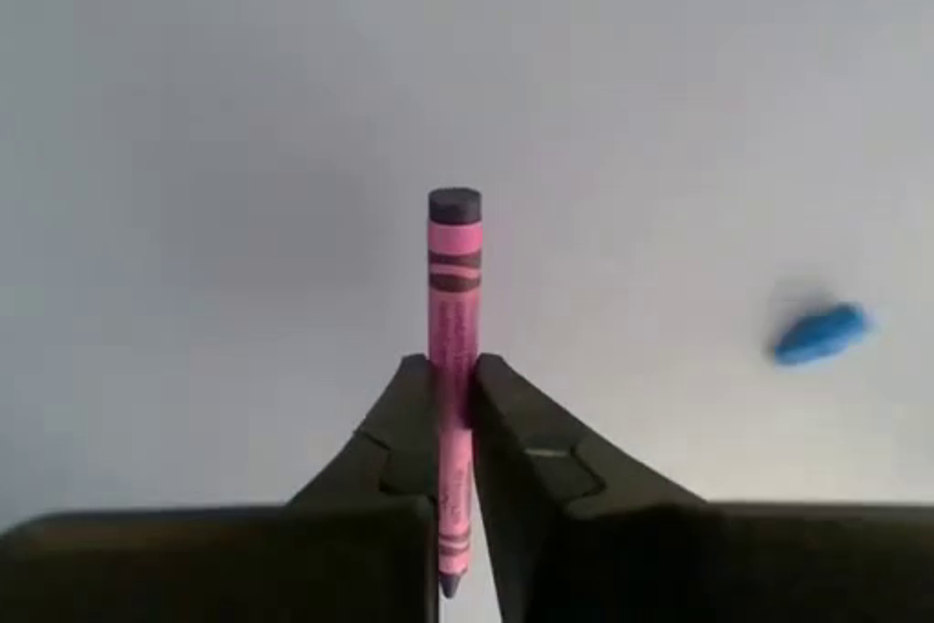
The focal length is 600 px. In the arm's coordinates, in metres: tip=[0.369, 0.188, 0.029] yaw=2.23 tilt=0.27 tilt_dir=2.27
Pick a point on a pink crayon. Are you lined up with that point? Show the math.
Pink crayon: pixel (452, 313)
Spot straight below the gripper: (401, 323)
Error right in the image ≈ -0.003 m
Error up in the image ≈ 0.019 m
Image right, in the arm's axes = (cos(yaw), sin(yaw)) = (cos(2.23), sin(2.23)) = (-0.612, 0.790)
Image up, in the arm's axes = (-sin(yaw), cos(yaw)) = (-0.790, -0.612)
Move = error right × image right + error up × image up = -0.003 × (-0.612, 0.790) + 0.019 × (-0.790, -0.612) = (-0.013, -0.014) m
Target = tip + move = (0.369, 0.188) + (-0.013, -0.014) = (0.356, 0.174) m
Distance to move = √((-0.013)² + (-0.014)²) = 0.019 m
Lined up (within 0.02 m)? 0.019 < 0.02, so yes
